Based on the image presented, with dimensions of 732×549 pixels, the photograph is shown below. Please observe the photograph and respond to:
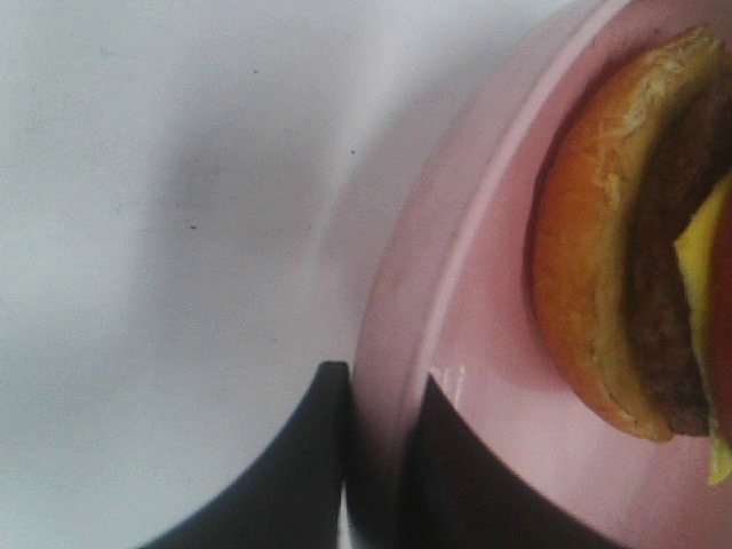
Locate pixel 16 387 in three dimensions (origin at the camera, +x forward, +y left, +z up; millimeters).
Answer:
(141, 86, -33)

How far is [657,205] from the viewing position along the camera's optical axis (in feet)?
0.396

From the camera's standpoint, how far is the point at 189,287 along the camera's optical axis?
16.1 centimetres

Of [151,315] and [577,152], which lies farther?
[151,315]

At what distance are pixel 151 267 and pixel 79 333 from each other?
2.4 cm

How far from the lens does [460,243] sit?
8.5cm

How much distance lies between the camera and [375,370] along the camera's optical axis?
0.310 ft

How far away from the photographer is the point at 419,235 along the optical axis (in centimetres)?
9.4

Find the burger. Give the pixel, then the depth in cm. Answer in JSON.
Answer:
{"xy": [629, 252], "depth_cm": 12.5}

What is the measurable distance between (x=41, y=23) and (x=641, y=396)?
6.51 inches

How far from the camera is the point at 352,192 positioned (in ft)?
0.609

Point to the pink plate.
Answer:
[458,287]

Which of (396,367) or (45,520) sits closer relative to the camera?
(396,367)

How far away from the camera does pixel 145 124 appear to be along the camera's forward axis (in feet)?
0.495

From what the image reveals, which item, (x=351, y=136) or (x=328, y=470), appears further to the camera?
(x=351, y=136)

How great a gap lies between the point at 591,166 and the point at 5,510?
163 millimetres

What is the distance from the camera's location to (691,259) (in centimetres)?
10.8

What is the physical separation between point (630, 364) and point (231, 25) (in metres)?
0.135

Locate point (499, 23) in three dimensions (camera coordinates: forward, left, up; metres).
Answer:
(0.211, -0.049, 0.084)
